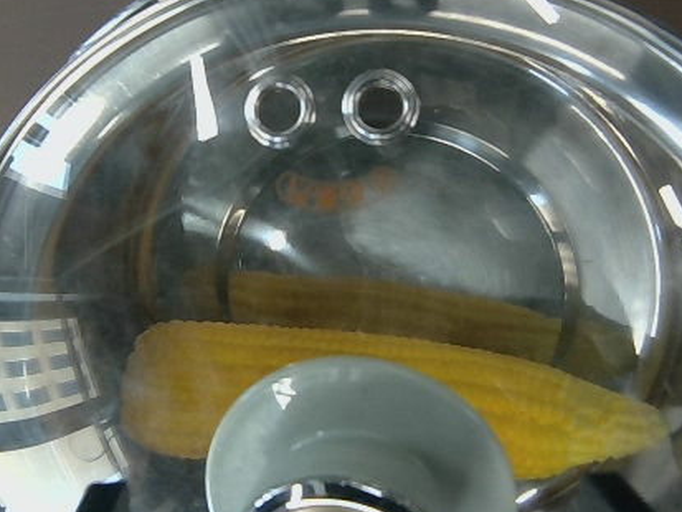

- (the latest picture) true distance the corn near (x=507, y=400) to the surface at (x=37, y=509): 14.8 cm
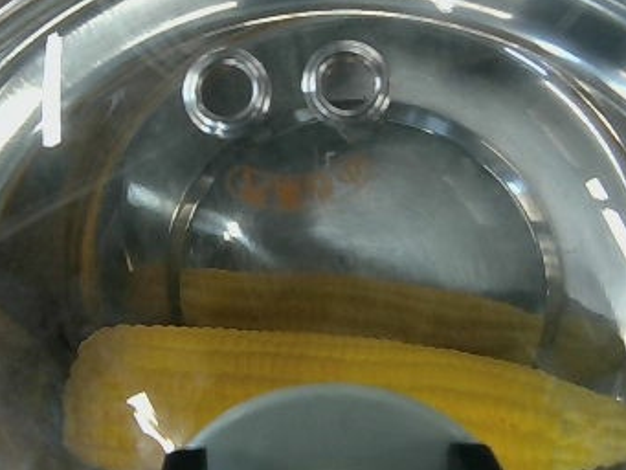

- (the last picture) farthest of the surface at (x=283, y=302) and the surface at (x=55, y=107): The surface at (x=283, y=302)
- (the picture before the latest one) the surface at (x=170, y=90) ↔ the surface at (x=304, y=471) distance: 10.3 cm
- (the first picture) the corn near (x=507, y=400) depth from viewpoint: 24.6 cm
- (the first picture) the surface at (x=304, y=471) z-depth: 14.2 cm
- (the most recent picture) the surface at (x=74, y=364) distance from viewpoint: 26.1 cm
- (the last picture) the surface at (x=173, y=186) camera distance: 27.3 cm
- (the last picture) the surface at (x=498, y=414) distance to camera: 24.9 cm
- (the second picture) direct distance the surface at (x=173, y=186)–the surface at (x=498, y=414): 12.1 cm
